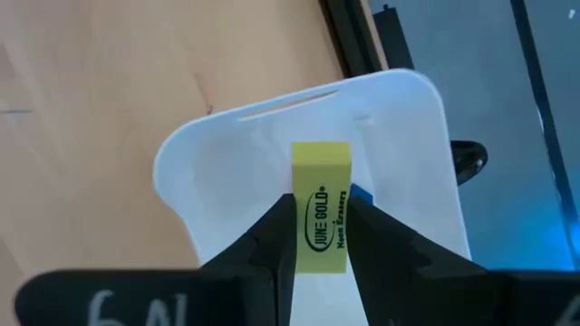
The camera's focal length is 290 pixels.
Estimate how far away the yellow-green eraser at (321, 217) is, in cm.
10.6
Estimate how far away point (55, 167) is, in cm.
17.5
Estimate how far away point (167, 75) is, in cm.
18.6
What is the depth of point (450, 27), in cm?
107.2
